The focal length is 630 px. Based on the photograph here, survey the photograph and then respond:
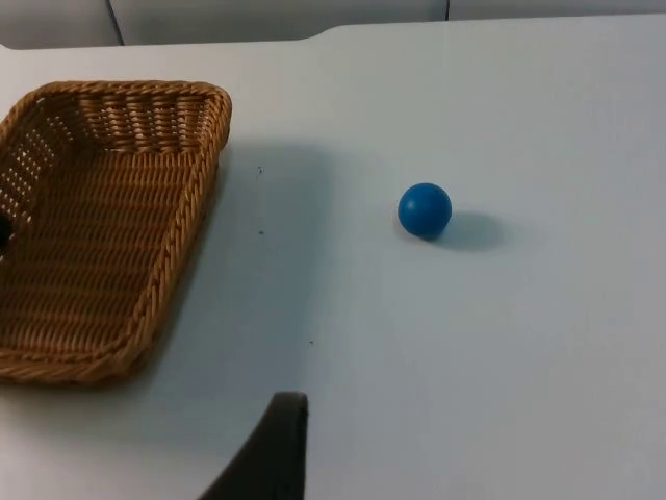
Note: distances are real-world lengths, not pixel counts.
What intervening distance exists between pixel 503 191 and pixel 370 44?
0.27m

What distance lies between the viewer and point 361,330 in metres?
0.47

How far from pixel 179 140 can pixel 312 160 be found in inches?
4.85

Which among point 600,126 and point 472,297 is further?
point 600,126

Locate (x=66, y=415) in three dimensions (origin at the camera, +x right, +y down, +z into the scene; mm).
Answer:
(-182, 101, 437)

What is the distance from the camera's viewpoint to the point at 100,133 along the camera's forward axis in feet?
1.93

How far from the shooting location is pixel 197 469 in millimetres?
407

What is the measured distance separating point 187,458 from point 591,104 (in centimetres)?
49.6

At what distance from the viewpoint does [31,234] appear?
0.53 meters

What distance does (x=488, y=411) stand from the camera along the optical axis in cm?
42.1

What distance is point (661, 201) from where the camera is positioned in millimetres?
536

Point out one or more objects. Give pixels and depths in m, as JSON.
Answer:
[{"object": "small blue ball", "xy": [426, 208], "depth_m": 0.495}]

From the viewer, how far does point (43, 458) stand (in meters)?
0.42

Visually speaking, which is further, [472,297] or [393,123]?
[393,123]

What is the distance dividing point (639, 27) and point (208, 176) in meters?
0.52

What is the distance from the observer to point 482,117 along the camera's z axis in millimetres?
624

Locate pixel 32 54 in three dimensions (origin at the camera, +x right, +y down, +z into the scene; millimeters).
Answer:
(-348, -248, 745)

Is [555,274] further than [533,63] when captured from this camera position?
No
